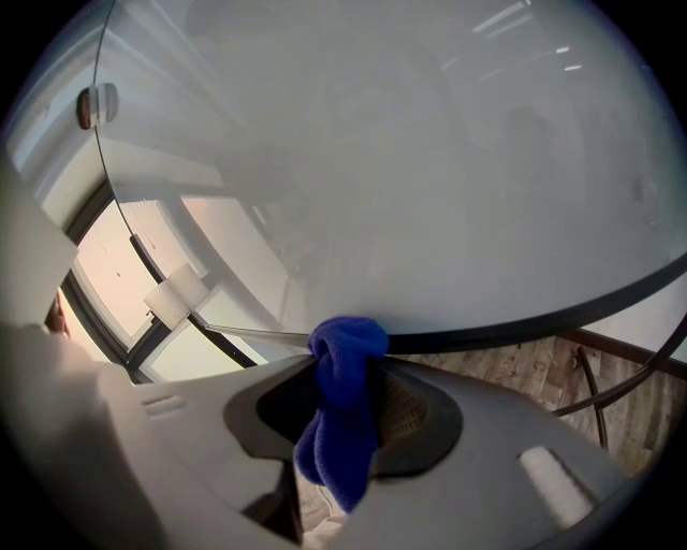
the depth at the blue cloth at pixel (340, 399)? 8.5 cm or so.
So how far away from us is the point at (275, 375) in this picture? I'd estimate 6.9 cm.
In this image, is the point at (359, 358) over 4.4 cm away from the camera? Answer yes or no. Yes
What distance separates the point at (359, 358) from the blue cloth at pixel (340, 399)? Close to 2.9 cm.
